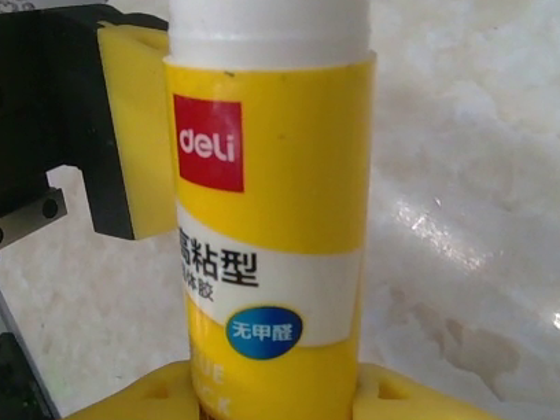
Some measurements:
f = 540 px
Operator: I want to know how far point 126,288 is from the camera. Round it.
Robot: About 46 centimeters.
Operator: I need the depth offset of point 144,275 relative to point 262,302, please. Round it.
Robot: About 38 centimeters.
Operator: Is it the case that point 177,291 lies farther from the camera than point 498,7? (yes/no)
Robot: Yes.
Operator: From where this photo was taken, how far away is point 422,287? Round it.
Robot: About 30 centimeters.
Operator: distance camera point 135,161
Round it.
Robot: About 14 centimeters.
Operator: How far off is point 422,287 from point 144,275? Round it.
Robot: About 24 centimeters.
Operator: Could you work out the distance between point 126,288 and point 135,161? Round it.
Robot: About 34 centimeters.
